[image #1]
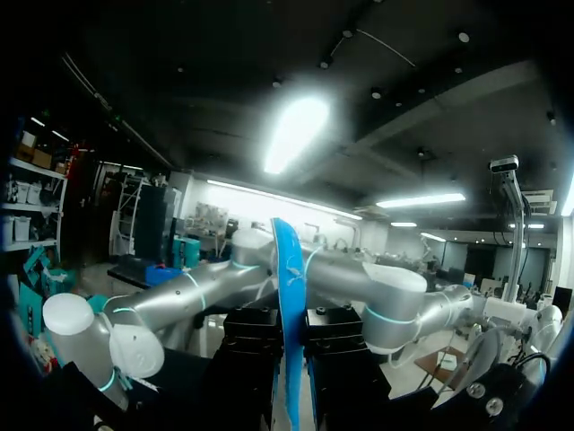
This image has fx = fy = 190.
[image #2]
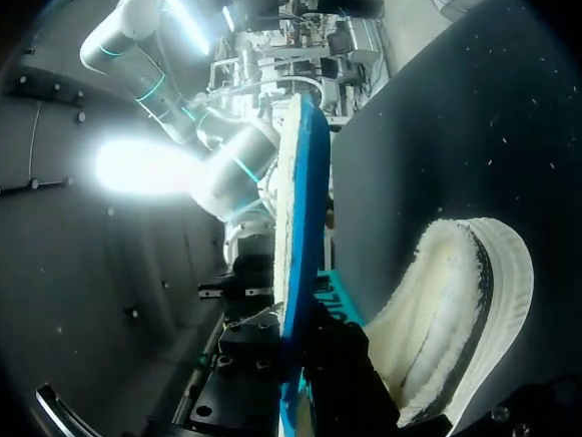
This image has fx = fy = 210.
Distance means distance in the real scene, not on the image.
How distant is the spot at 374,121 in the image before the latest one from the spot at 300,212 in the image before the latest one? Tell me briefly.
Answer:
Roughly 4.19 meters.
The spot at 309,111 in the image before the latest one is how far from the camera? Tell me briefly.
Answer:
1.97 meters.
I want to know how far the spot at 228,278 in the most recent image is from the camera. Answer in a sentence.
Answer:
It's 0.20 meters away.
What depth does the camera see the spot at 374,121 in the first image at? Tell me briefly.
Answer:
2.26 meters from the camera.
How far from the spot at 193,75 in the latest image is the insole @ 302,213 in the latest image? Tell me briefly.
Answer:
About 5.39 meters.
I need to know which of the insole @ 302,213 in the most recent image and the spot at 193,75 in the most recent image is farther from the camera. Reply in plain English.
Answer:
The spot at 193,75 in the most recent image, I'd say.
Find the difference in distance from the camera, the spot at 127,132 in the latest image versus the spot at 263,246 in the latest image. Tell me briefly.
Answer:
1.95 meters behind.
